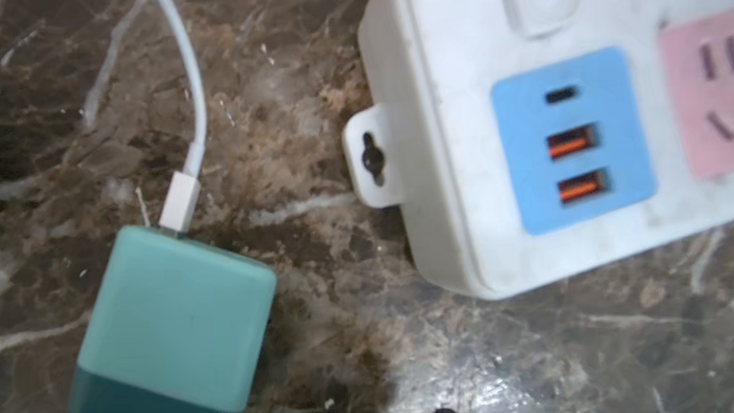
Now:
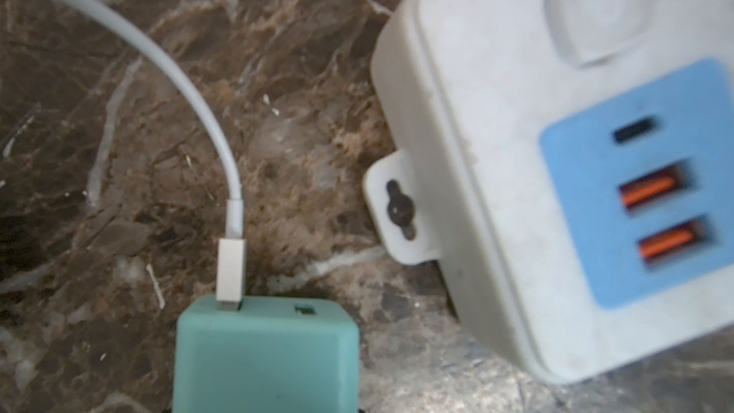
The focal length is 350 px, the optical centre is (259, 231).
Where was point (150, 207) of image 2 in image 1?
[145, 133]
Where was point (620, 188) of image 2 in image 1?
[547, 139]
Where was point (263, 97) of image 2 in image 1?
[261, 46]
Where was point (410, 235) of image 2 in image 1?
[379, 182]
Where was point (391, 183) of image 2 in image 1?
[367, 135]
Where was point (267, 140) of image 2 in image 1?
[261, 85]
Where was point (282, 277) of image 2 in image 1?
[263, 212]
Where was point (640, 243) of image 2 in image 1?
[559, 185]
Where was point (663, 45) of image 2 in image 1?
[585, 31]
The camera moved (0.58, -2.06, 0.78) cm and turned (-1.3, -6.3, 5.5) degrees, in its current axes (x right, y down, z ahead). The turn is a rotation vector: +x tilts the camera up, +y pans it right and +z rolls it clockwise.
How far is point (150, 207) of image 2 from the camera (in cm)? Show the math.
Match in image 1: (145, 133)
Lens distortion: small
With the camera's turn undone = (145, 133) rotated by (1.3, 6.3, -5.5) degrees = (177, 137)
Parallax in y = 137 - 207 = -70 px
Pixels from centre = 137 - 231 = -94 px
Depth = (focal length × move down - pixels from centre × move ahead) / parallax = (350 × (-2.06) - (-94) × 0.78) / (-70) = (-721 - (-73.32)) / (-70) = -647.68 / (-70) = 9.3 cm
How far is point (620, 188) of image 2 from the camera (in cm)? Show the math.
Match in image 1: (547, 139)
Lens distortion: small
With the camera's turn undone = (547, 139) rotated by (1.3, 6.3, -5.5) degrees = (609, 88)
Parallax in y = 88 - 188 = -100 px
Pixels from centre = 88 - 231 = -143 px
Depth = (focal length × move down - pixels from centre × move ahead) / parallax = (350 × (-2.06) - (-143) × 0.78) / (-100) = (-721 - (-111.54)) / (-100) = -609.46 / (-100) = 6.1 cm
